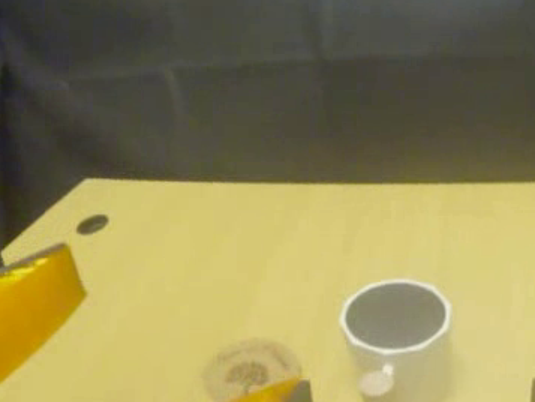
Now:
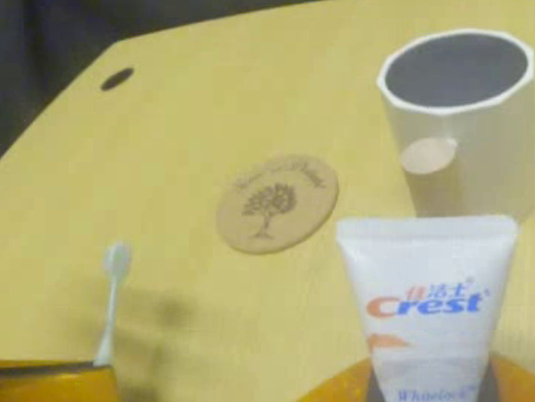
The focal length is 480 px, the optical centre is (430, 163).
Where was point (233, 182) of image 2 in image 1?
[215, 354]
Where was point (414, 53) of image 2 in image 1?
[367, 295]
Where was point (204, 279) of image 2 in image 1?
out of view
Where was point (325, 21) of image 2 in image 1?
[284, 206]
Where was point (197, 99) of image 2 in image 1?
[172, 268]
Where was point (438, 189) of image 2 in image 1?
out of view
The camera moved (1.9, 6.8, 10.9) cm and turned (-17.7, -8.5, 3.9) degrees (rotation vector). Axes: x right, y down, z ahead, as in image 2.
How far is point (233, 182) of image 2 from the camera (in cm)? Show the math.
Match in image 1: (215, 354)
Lens distortion: too large to triangulate
Estimated depth ≈ 33.6 cm
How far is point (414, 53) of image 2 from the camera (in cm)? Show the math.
Match in image 1: (367, 295)
Lens distortion: too large to triangulate
Estimated depth ≈ 25.0 cm
